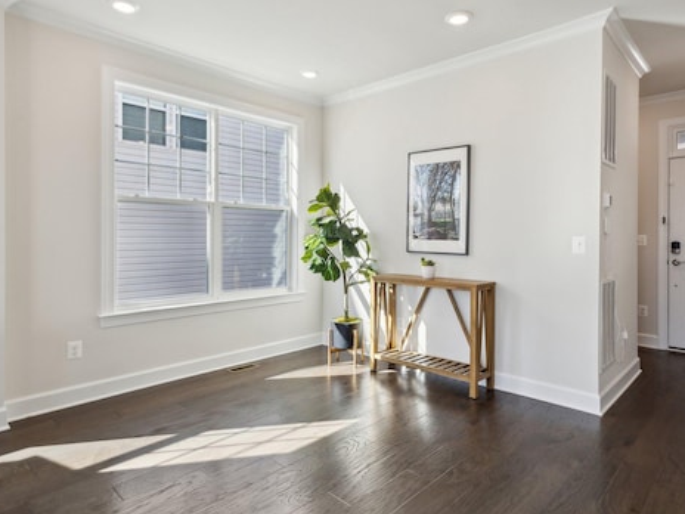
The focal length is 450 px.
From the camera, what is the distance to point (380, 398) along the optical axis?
3260 mm

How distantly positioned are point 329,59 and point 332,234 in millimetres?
1481

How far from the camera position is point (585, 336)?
298 cm

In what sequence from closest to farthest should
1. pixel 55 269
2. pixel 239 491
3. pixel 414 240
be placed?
pixel 239 491
pixel 55 269
pixel 414 240

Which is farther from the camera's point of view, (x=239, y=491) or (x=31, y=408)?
(x=31, y=408)

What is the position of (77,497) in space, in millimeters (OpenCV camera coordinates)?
(-1164, 1054, 2076)

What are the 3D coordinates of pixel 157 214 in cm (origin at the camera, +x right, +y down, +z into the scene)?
(-146, -34, 361)

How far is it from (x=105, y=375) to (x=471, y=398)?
8.63 ft

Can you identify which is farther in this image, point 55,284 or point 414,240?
point 414,240

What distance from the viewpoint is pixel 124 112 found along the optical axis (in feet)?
11.2

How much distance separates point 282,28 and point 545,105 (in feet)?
6.32

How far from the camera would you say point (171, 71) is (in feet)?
11.8

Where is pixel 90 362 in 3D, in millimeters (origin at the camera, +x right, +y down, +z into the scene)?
(-1760, 735, 3267)

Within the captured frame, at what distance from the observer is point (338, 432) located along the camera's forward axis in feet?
8.89

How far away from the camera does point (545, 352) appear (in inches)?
125

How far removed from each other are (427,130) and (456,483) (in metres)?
2.75

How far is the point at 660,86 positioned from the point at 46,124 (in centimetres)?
511

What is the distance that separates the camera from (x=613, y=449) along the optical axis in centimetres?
246

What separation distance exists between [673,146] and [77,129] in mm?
5281

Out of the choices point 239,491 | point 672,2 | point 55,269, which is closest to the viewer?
point 239,491

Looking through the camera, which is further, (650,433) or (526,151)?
(526,151)

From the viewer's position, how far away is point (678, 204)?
436 centimetres

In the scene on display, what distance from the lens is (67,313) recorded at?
314 cm
